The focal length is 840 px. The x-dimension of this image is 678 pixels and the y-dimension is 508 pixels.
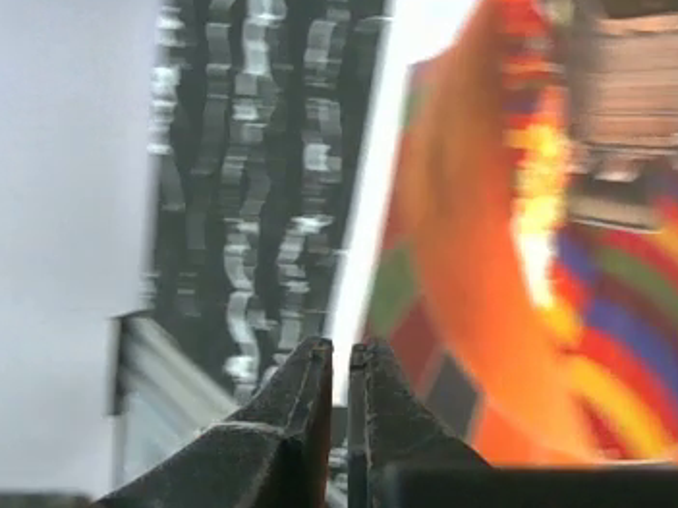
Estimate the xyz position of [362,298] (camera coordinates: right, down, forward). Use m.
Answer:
(0.013, 0.024, 0.449)

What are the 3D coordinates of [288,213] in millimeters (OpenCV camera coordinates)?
(-28, -23, 485)

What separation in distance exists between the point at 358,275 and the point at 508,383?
0.105 metres

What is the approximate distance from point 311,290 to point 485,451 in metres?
0.140

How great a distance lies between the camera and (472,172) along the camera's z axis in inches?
14.87

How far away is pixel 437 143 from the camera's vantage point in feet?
1.281

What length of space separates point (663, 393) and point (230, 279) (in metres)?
0.295

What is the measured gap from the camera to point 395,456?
0.292 feet

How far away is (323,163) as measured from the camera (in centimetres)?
45.6

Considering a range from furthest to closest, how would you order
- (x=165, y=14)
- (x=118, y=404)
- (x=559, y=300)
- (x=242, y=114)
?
(x=118, y=404), (x=165, y=14), (x=242, y=114), (x=559, y=300)

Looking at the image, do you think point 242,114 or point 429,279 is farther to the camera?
point 242,114

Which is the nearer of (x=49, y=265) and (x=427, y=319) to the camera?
(x=427, y=319)

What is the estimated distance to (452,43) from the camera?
37.5 centimetres

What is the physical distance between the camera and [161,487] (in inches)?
3.20

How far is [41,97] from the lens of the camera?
532 mm

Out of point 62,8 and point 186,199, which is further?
point 186,199

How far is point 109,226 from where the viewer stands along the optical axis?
605 mm

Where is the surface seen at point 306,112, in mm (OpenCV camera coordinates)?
(-17, -77, 459)

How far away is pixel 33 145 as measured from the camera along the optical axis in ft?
1.779

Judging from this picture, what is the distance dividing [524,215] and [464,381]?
0.091 meters

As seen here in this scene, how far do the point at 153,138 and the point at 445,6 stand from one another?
0.890ft

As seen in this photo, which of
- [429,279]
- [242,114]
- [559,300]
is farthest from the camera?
[242,114]

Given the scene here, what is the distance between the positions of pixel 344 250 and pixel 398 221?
0.153ft
